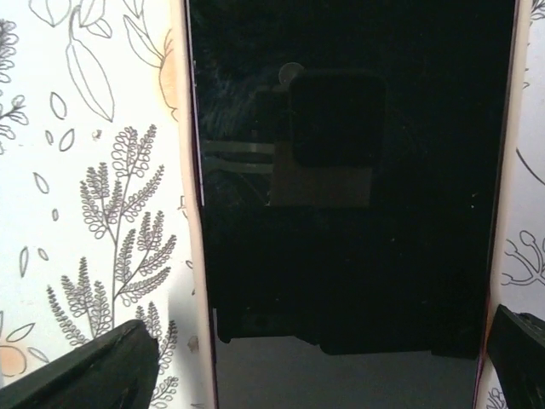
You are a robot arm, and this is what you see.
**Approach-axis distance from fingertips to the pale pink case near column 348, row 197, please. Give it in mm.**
15 mm

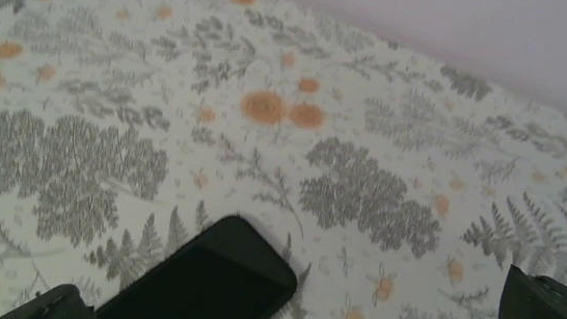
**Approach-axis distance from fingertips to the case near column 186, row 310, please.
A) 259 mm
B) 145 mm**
B) 145 mm

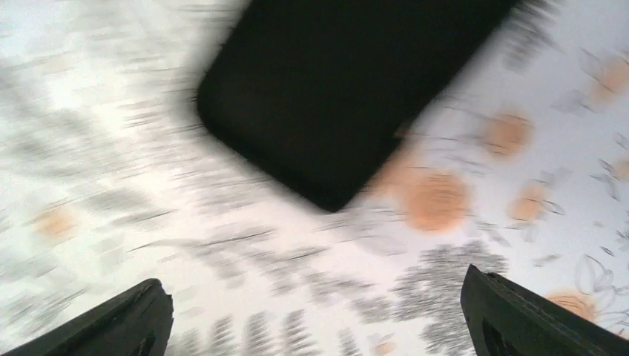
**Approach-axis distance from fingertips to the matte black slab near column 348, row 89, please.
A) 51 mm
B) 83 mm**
A) 51 mm

